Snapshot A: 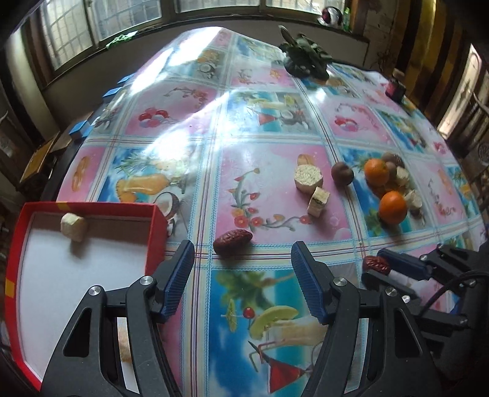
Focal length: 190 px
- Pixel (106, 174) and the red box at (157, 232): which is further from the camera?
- pixel (106, 174)
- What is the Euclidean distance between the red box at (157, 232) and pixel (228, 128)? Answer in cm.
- 16.2 cm
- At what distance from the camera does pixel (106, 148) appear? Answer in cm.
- 20.8 cm
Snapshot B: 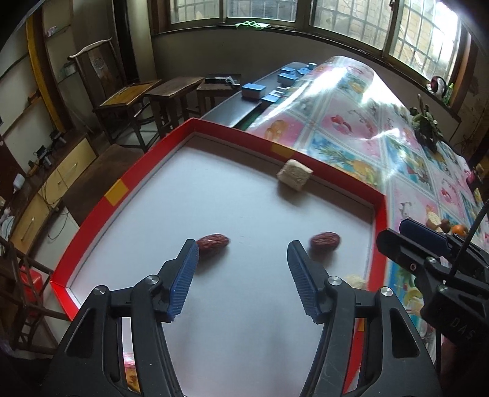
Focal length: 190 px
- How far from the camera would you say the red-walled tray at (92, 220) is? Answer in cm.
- 13.8 cm
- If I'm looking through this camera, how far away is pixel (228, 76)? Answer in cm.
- 109.8 cm
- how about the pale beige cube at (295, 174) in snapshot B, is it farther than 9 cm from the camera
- yes
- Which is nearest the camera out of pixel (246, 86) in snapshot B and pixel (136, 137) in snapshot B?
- pixel (246, 86) in snapshot B
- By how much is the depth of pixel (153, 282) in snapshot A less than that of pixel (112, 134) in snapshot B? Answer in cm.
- 120.6 cm
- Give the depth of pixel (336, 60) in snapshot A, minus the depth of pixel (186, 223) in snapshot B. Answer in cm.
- 29.3 cm
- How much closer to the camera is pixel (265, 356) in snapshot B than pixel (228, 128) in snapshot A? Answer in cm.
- 12.9 cm
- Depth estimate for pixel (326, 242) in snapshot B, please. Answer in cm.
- 14.7 cm
